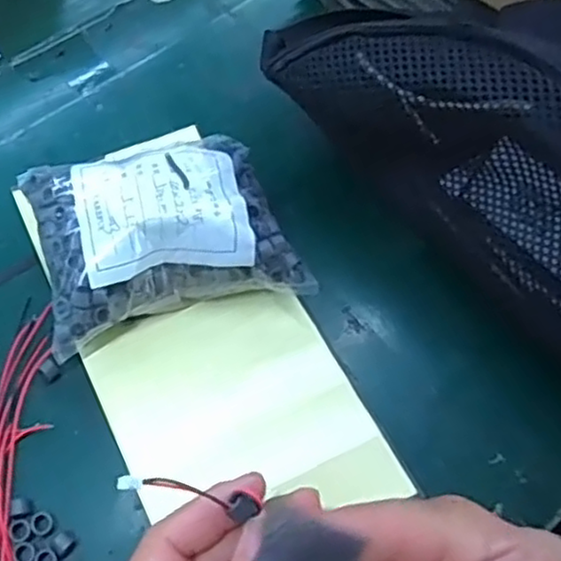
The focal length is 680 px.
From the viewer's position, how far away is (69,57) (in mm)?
435

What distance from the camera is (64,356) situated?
0.33m

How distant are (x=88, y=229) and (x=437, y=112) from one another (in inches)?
7.14

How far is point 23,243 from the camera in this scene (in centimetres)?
36.9

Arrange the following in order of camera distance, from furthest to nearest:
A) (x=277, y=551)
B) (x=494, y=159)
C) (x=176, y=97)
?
1. (x=176, y=97)
2. (x=494, y=159)
3. (x=277, y=551)

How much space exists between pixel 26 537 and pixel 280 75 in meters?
0.26

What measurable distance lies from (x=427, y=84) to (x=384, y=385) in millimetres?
153

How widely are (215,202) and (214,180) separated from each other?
0.050 ft

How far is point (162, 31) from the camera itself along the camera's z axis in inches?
18.11

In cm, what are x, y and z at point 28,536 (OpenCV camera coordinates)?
(-11.5, 11.6, 30.3)

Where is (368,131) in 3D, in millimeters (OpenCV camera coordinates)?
(44, -80, 372)

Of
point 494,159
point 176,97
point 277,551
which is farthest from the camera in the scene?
point 176,97

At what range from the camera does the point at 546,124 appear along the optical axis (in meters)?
0.32

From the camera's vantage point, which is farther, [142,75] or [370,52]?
[142,75]

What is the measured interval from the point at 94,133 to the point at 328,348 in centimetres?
19.3

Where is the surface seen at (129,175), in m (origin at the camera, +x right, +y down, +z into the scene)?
(-0.077, -0.054, 0.338)

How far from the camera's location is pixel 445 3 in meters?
0.44

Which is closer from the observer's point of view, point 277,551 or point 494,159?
point 277,551

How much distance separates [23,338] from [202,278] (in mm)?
100

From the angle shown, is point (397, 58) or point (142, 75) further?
point (142, 75)

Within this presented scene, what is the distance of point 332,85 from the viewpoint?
36.4 centimetres

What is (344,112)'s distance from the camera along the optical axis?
371 millimetres

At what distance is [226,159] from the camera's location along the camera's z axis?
366 millimetres
